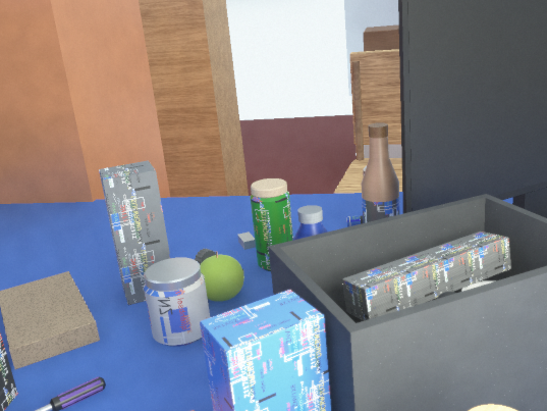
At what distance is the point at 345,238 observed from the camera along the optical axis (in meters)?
0.673

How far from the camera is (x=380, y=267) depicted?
63.9 cm

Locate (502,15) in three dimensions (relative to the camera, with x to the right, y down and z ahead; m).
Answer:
(0.318, -0.262, 0.794)

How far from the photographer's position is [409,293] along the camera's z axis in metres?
0.613

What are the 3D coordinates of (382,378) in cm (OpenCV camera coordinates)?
(9.4, 15.0, 50.1)

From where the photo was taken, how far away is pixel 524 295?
20.97 inches

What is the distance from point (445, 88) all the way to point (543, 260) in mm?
269

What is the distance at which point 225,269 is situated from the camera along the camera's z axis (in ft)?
2.832

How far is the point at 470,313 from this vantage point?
51.5 cm

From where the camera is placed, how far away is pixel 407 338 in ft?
1.634

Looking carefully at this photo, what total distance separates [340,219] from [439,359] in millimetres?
649

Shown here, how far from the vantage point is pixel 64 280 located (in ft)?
3.100

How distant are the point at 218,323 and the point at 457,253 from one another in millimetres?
288

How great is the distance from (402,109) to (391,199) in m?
0.179

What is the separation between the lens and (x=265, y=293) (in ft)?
2.969

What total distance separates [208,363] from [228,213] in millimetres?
734

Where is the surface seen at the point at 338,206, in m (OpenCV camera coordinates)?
(0.139, 0.002, 1.230)
